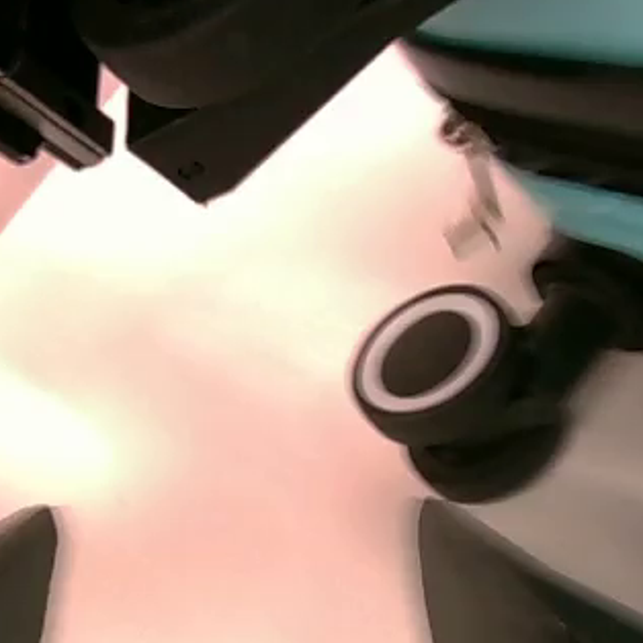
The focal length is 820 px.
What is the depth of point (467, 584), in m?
0.116
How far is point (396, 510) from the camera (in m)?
0.273
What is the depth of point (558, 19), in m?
0.121
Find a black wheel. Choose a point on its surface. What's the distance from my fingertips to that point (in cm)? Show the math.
Where the fingertips would meet: at (224, 521), depth ≈ 14.9 cm
Black wheel: at (435, 363), depth ≈ 26.3 cm
Ahead = object depth - fingertip depth = 26.3 - 14.9 = 11.4 cm
Right of the fingertips ≈ 6.4 cm
Down from the fingertips ≈ -3.6 cm
Total distance = √(ahead² + right² + down²) = √(11.4² + 6.4² + (-3.6)²) = 13.6 cm
